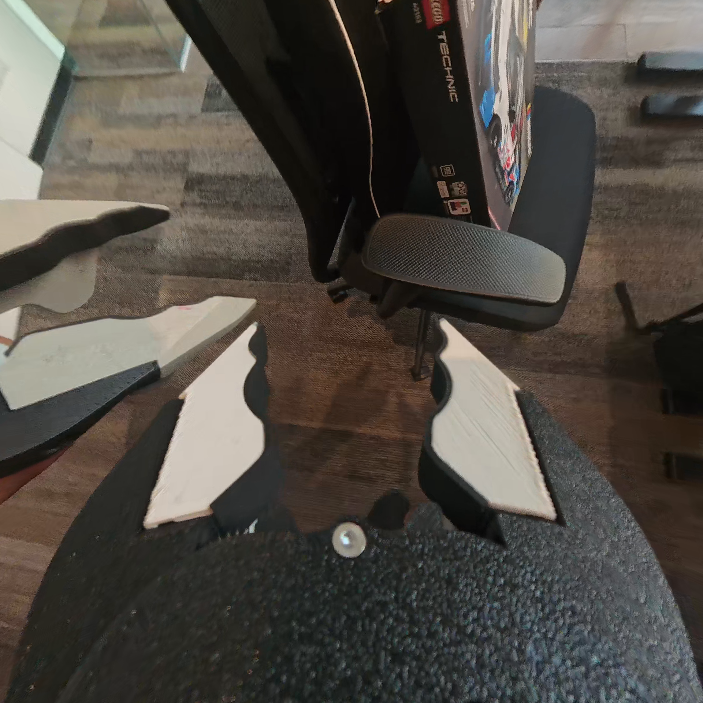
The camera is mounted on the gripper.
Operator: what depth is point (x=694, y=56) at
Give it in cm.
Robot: 105.1
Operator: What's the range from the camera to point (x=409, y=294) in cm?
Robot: 47.5
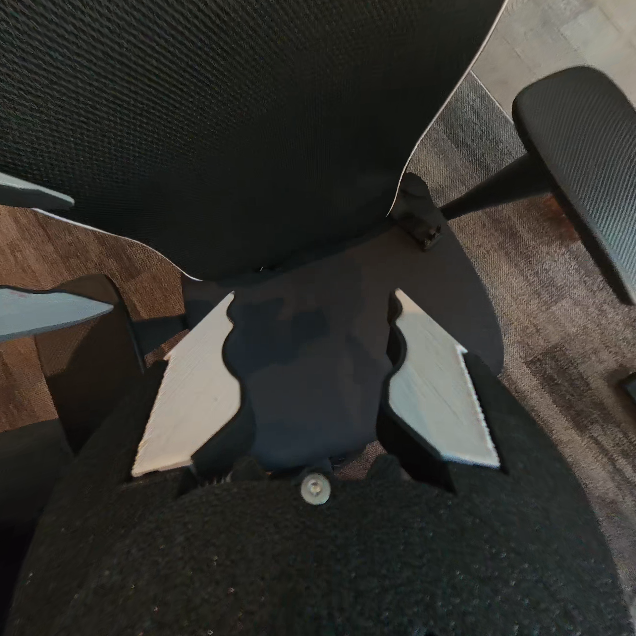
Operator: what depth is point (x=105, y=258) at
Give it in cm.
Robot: 97.8
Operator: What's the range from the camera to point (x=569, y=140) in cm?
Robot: 25.9
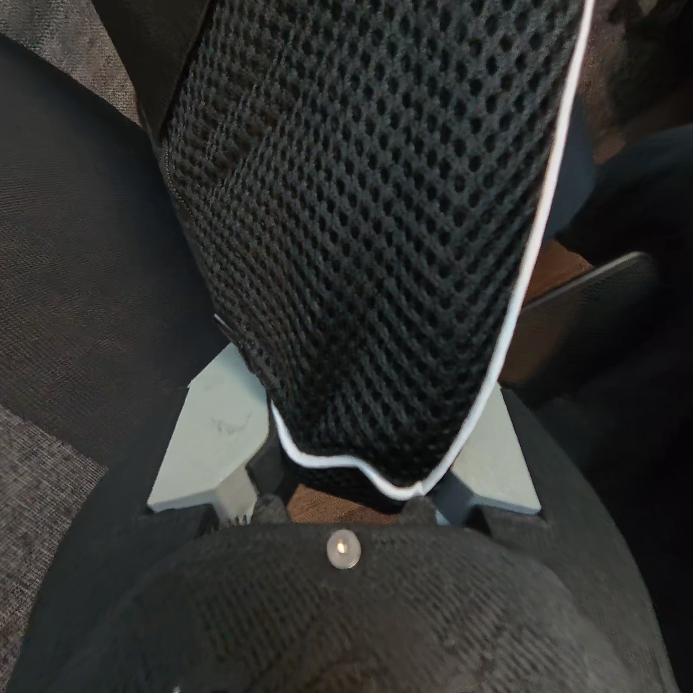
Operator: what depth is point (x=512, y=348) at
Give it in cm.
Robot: 26.0
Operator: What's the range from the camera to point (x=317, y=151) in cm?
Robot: 6.5
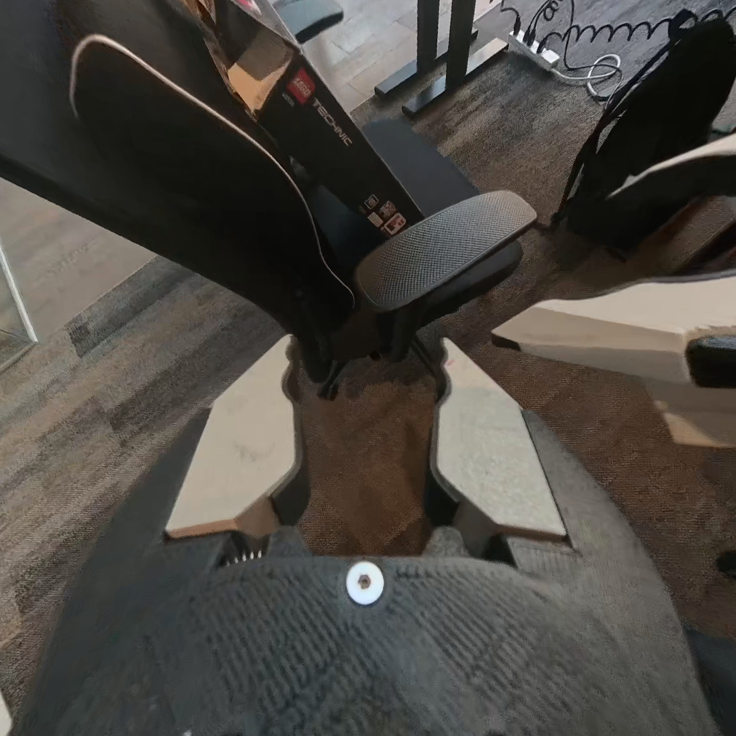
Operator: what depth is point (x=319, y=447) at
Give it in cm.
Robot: 99.1
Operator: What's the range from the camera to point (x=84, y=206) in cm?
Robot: 21.3
